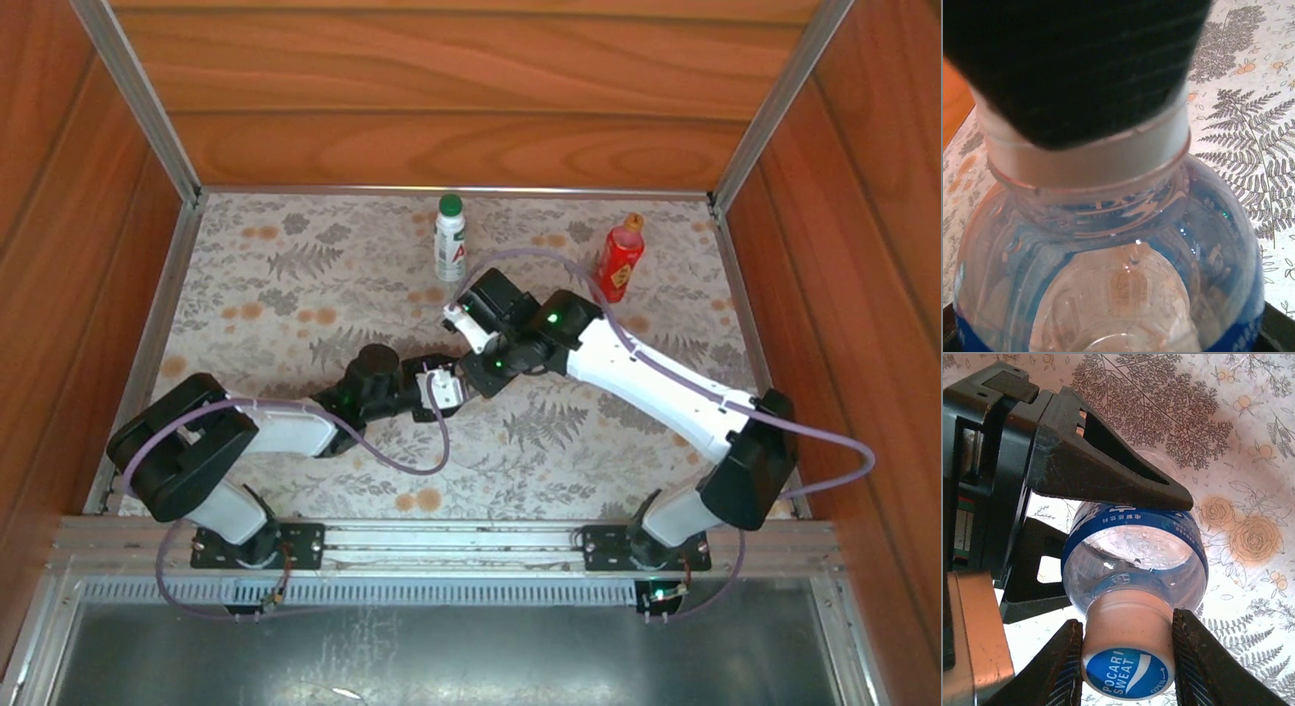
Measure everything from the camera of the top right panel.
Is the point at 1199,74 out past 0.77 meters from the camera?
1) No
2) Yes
1
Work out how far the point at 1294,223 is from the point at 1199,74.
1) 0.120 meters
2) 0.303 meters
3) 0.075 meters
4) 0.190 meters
4
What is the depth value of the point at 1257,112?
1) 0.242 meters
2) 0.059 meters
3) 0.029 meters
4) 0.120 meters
1
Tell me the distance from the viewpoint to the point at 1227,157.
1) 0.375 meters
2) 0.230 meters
2
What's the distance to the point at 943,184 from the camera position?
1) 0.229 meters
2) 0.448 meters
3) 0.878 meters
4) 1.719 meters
2
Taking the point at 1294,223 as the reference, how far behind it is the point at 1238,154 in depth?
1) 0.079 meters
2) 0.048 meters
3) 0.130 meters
2
